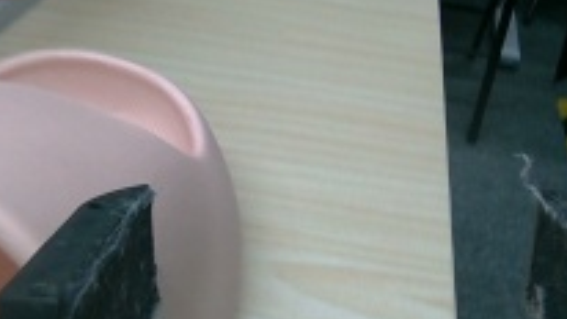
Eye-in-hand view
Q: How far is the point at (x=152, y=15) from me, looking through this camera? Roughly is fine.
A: 0.34 meters, roughly.
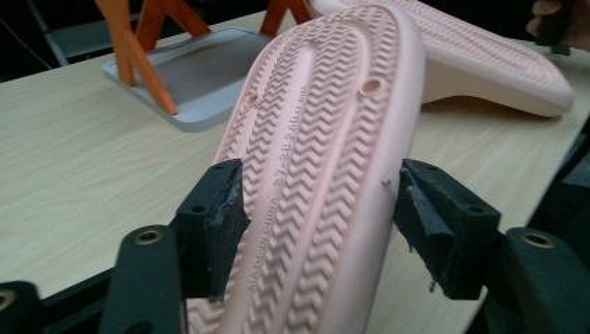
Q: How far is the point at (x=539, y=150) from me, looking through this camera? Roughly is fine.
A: 0.24 meters, roughly.
